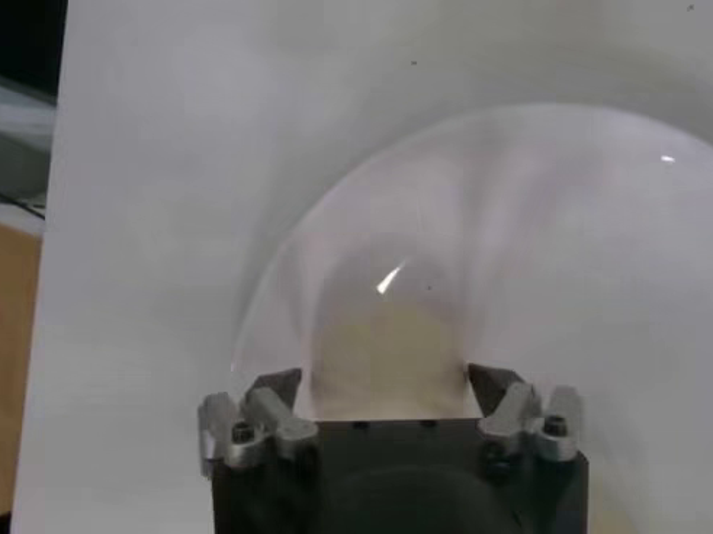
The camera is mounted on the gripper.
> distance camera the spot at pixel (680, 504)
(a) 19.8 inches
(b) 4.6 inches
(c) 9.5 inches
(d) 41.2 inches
c
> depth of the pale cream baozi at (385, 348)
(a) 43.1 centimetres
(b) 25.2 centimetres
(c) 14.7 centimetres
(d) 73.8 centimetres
b
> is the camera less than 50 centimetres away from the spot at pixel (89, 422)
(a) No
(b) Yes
b
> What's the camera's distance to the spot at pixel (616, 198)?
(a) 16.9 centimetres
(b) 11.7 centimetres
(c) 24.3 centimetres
c
